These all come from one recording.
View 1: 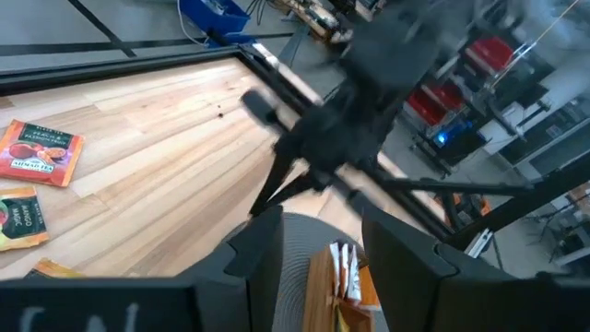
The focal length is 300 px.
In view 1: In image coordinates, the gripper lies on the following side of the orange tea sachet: right.
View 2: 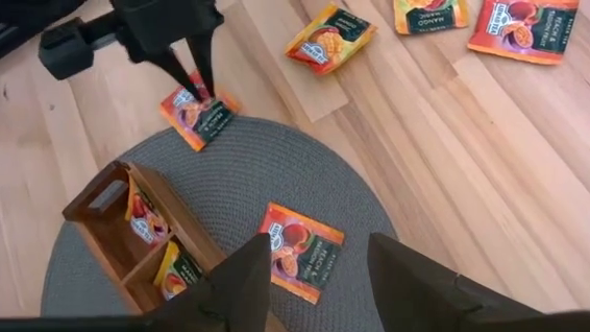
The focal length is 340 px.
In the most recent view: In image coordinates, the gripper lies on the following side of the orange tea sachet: left.
